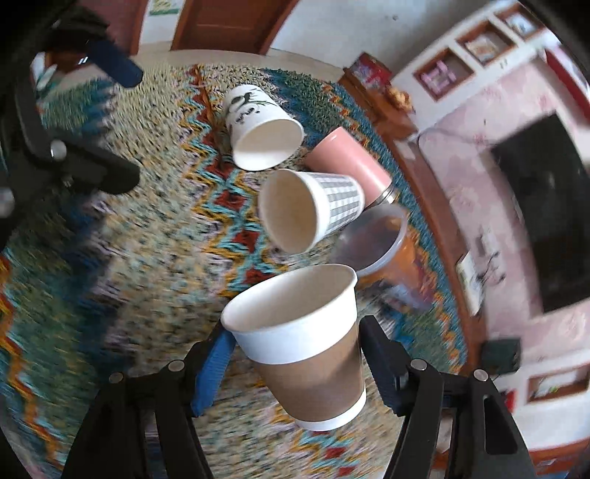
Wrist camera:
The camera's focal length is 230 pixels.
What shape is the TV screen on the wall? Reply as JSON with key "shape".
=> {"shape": "rectangular"}
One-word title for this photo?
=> Cups
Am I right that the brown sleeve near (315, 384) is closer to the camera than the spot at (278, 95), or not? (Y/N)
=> Y.
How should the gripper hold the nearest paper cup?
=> Grip its sides gently so the paper doesn't get crushed.
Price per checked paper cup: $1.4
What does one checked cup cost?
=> $1.4 per cup
